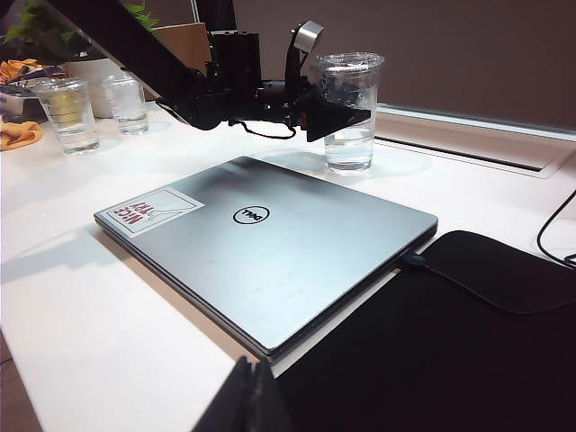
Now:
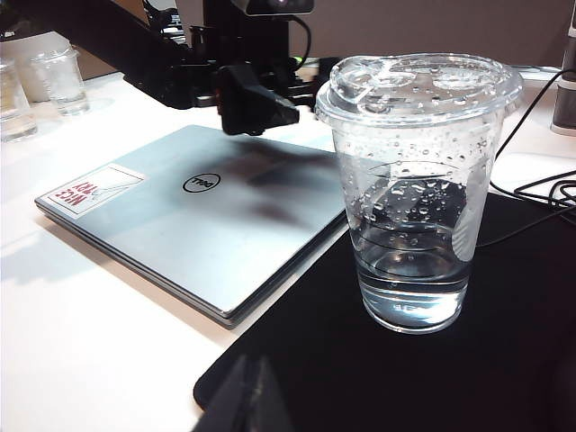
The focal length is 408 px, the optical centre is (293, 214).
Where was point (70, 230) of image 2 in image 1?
[125, 247]
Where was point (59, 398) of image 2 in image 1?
[104, 413]
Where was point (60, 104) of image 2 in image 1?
[121, 123]
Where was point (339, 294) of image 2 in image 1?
[382, 346]
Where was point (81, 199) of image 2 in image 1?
[137, 218]
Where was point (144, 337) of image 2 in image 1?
[187, 362]
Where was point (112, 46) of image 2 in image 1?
moved
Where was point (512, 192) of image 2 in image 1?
[562, 259]
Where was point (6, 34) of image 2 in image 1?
[81, 54]
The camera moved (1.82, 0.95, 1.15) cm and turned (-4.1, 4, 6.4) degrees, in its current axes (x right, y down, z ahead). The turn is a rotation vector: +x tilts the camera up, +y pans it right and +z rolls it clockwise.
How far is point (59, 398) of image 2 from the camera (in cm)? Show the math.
Same point in image 1: (104, 413)
Lens distortion: small
With the camera's turn undone = (104, 413) rotated by (4.1, -4, -6.4) degrees = (98, 405)
Disparity in x = 98 - 59 = 39 px
Pixels from centre = 98 - 293 = -195 px
Depth = (focal length · move right - pixels from centre · move ahead) / disparity = (408 · 1.82 - (-195) · 1.15) / 39 = (742.56 - (-224.25)) / 39 = 966.81 / 39 = 24.8 cm
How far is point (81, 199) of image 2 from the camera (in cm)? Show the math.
Same point in image 1: (137, 218)
Lens distortion: small
With the camera's turn undone = (137, 218) rotated by (4.1, -4, -6.4) degrees = (103, 208)
Disparity in x = 103 - 81 = 22 px
Pixels from centre = 103 - 293 = -190 px
Depth = (focal length · move right - pixels from centre · move ahead) / disparity = (408 · 1.82 - (-190) · 1.15) / 22 = (742.56 - (-218.5)) / 22 = 961.06 / 22 = 43.7 cm
